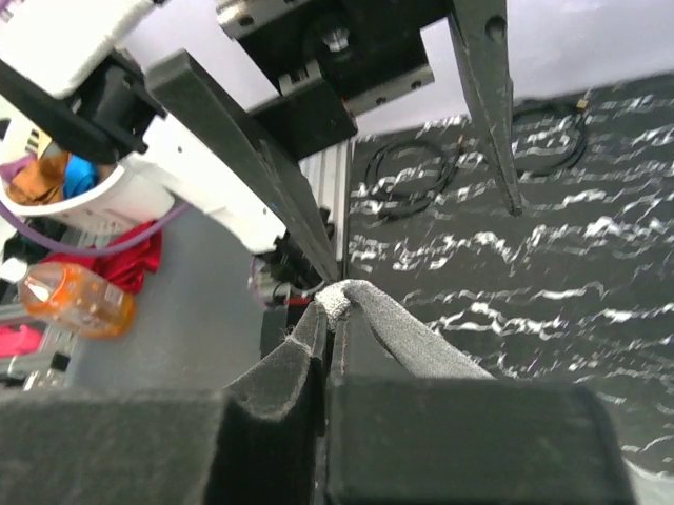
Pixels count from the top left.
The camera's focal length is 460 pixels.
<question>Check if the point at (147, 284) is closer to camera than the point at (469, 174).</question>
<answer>No.</answer>
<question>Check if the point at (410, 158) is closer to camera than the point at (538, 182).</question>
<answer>No.</answer>
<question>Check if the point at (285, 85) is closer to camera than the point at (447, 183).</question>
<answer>Yes.</answer>
